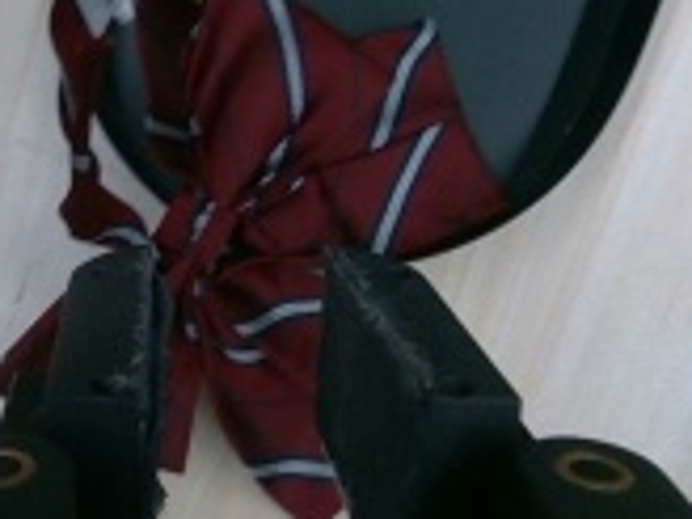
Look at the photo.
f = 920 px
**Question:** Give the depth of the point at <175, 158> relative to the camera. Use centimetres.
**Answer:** 22.6 centimetres

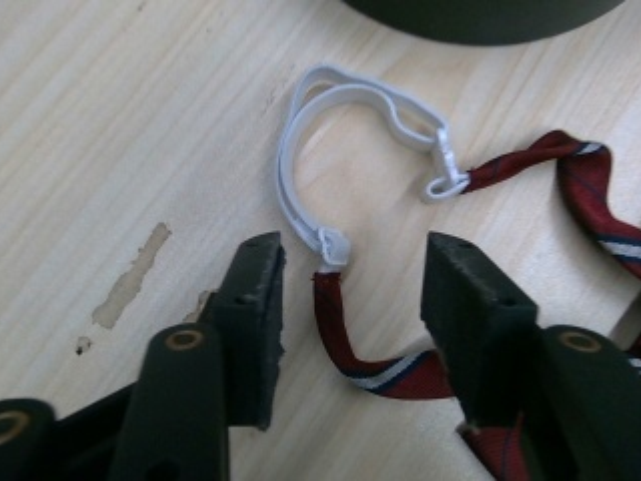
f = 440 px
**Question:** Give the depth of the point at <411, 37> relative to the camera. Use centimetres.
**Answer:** 14.6 centimetres

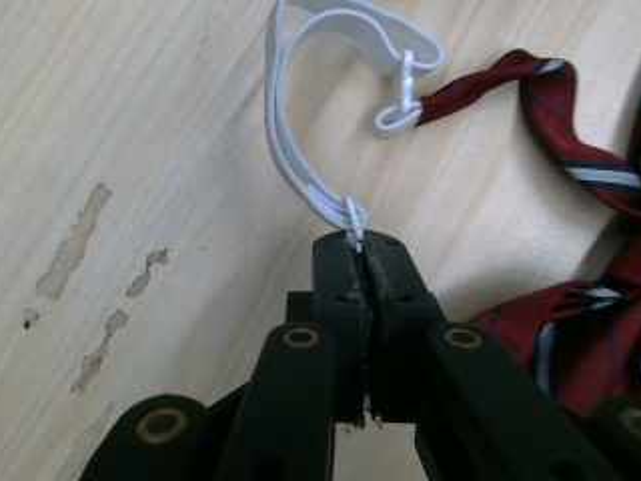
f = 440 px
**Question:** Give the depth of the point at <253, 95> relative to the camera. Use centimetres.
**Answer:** 13.1 centimetres

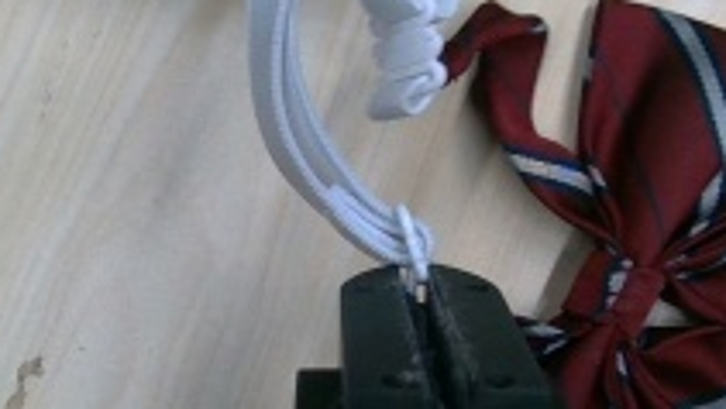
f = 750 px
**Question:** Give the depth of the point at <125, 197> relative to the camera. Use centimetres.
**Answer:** 18.3 centimetres

